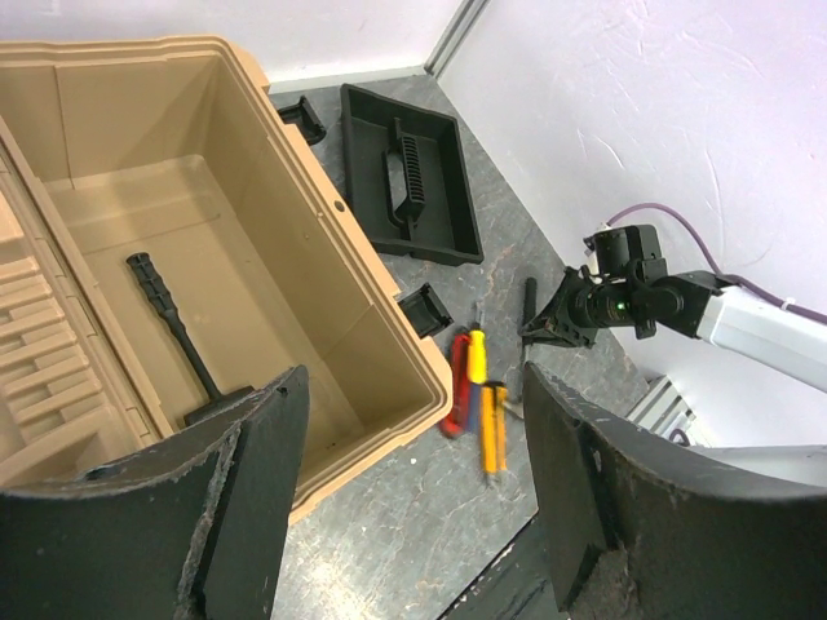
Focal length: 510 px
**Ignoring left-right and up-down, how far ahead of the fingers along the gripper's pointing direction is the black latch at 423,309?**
About 26.0 centimeters.

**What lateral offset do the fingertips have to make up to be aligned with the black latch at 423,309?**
Estimate: 0.5 centimeters to the right.

